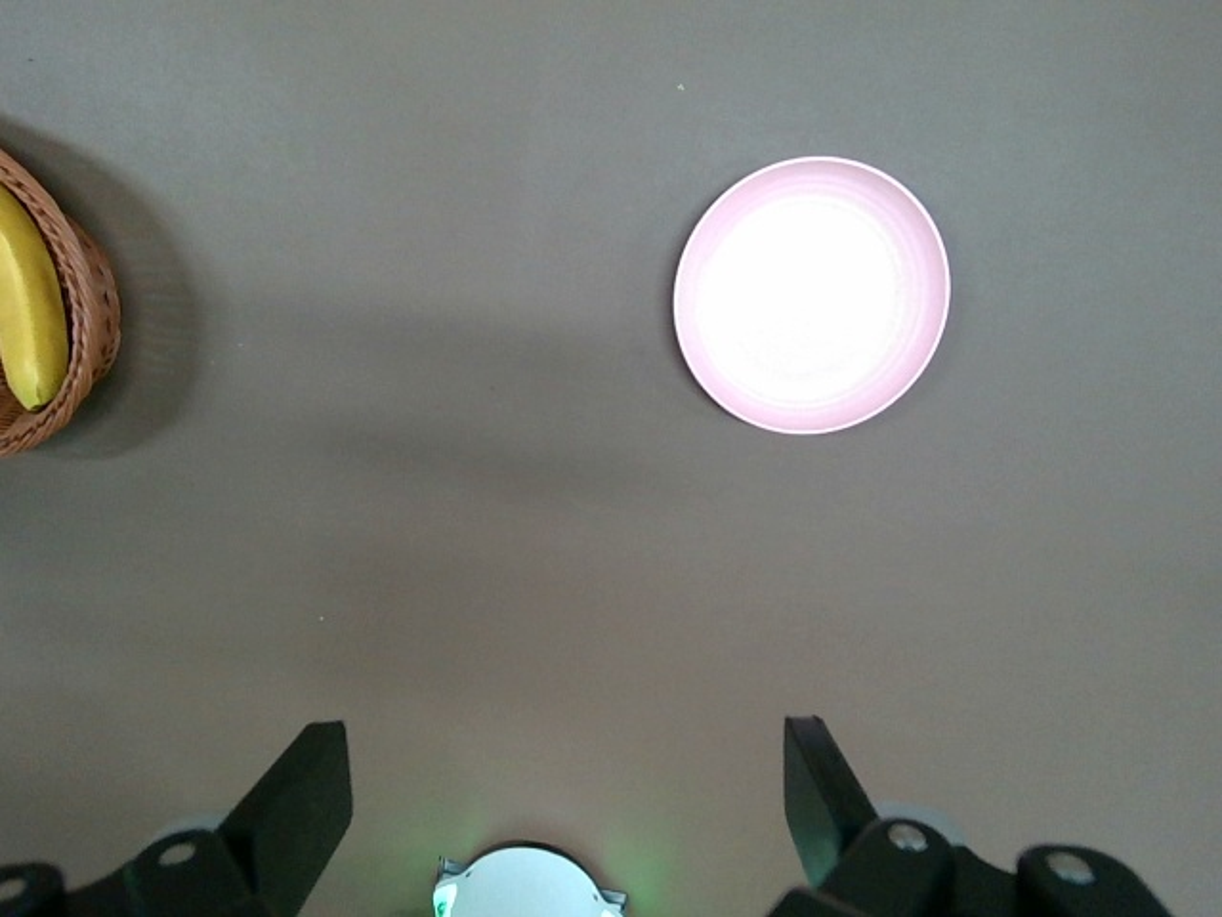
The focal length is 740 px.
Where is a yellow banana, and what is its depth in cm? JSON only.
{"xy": [25, 304], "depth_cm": 54.1}
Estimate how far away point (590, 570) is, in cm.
62.8
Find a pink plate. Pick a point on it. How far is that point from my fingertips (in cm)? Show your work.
Where the fingertips would meet: at (567, 730), depth ≈ 16.4 cm
Pink plate: at (812, 293), depth ≈ 54.7 cm
Ahead = object depth − fingertip depth = 54.7 − 16.4 = 38.3 cm
Right of the fingertips ≈ 15.7 cm
Down from the fingertips ≈ -18.5 cm
Total distance = √(ahead² + right² + down²) = √(38.3² + 15.7² + (-18.5)²) = 45.3 cm
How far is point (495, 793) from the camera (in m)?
0.70
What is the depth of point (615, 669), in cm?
65.2
